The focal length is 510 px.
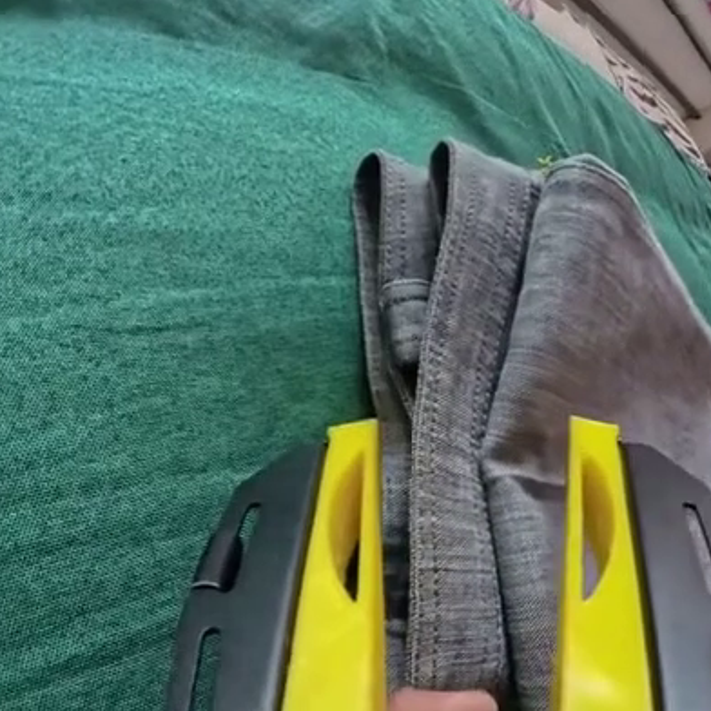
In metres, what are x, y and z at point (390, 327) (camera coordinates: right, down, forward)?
(0.013, -0.011, 0.193)

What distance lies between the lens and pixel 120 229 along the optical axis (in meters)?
0.171

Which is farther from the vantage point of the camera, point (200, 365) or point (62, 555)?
point (200, 365)

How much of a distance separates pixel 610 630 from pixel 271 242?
0.181 m

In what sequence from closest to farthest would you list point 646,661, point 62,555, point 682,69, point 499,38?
point 646,661, point 62,555, point 499,38, point 682,69

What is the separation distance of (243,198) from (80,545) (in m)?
0.140

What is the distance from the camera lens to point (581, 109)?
0.491 m

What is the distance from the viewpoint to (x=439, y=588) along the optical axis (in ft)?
0.479

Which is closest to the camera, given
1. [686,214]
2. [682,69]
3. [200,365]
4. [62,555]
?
[62,555]

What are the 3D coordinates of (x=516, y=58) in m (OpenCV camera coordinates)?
(0.129, -0.272, 0.410)

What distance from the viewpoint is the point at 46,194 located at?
0.526ft

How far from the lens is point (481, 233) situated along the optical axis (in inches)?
7.84

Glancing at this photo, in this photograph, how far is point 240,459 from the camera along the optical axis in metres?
0.165

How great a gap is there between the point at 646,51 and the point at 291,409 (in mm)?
2249

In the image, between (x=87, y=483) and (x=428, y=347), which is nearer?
(x=87, y=483)

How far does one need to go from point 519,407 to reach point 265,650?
0.442ft

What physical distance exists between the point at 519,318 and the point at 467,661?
126mm

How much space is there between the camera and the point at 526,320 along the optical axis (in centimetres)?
18.8

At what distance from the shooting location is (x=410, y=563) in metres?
0.152

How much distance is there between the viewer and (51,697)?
4.21 inches

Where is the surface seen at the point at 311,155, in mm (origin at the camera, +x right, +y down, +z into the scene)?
(-24, -95, 238)

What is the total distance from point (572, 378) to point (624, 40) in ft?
6.771
